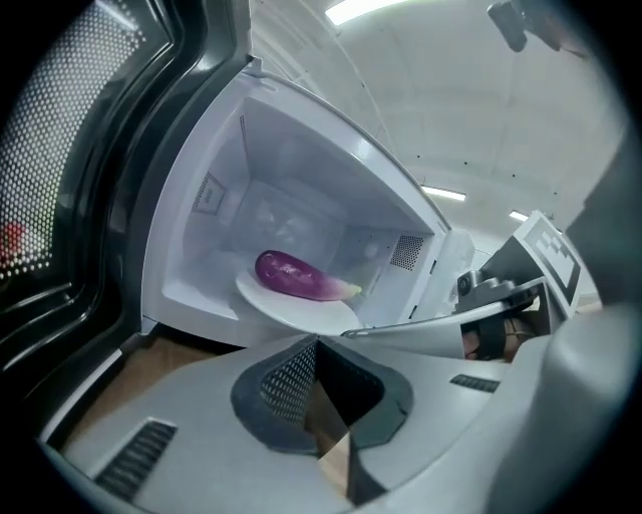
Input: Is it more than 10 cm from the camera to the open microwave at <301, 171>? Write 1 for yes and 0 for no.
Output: 1
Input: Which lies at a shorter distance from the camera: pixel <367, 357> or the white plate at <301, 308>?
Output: pixel <367, 357>
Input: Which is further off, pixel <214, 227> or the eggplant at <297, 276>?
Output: Pixel <214, 227> is the farther one.
